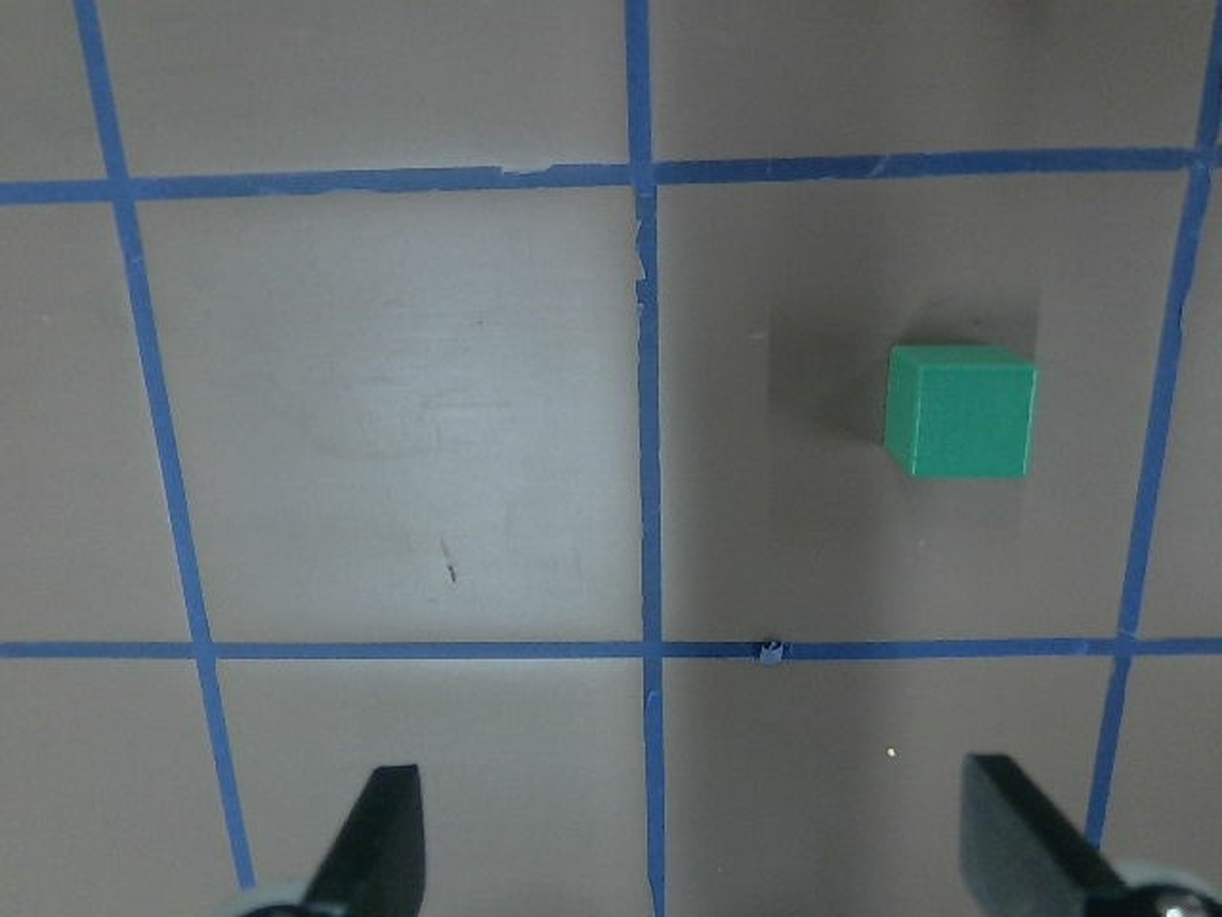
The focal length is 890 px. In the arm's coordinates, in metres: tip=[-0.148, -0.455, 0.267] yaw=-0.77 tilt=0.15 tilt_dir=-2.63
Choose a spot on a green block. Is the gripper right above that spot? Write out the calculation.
Green block: pixel (961, 400)
Going straight down, the gripper lands at: (668, 435)
Gap right in the picture: about 0.121 m
Gap up in the picture: about 0.025 m
Picture right, in the arm's axes = (cos(yaw), sin(yaw)) = (cos(-0.77), sin(-0.77)) = (0.718, -0.696)
Picture up, in the arm's axes = (-sin(yaw), cos(yaw)) = (0.696, 0.718)
Move = gap right * picture right + gap up * picture up = 0.121 * (0.718, -0.696) + 0.025 * (0.696, 0.718) = (0.104, -0.066) m
Target = tip + move = (-0.148, -0.455) + (0.104, -0.066) = (-0.044, -0.521) m
Length of the move = sqrt(0.104^2 + (-0.066)^2) = 0.123 m
Lined up (within 0.02 m)? 0.123 >= 0.02, so no
